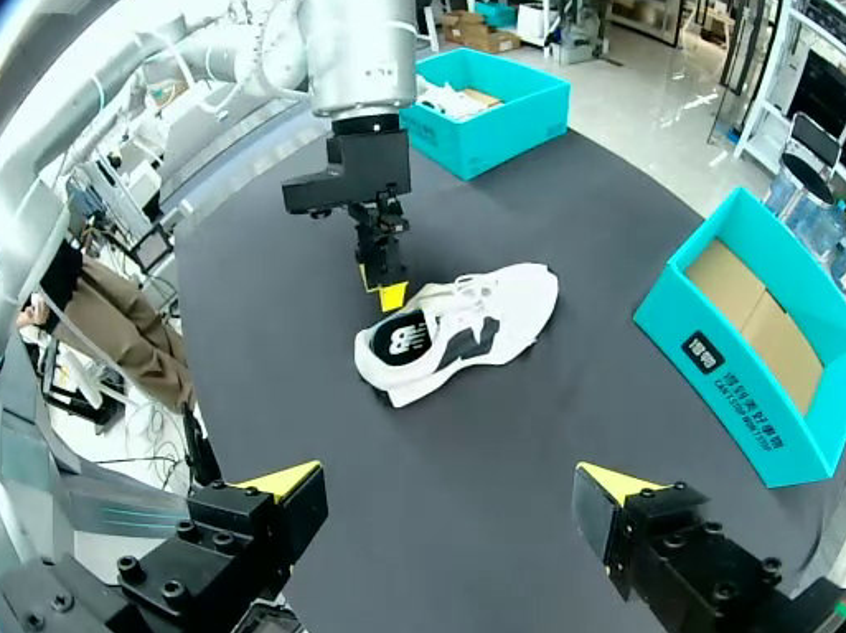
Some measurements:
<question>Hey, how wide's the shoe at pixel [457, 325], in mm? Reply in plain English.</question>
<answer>To fit around the shoe at pixel [457, 325], the fingers should spread 112 mm.</answer>
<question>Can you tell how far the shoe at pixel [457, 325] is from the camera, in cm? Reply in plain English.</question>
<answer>The z-distance from the camera to the shoe at pixel [457, 325] is 39.5 cm.</answer>
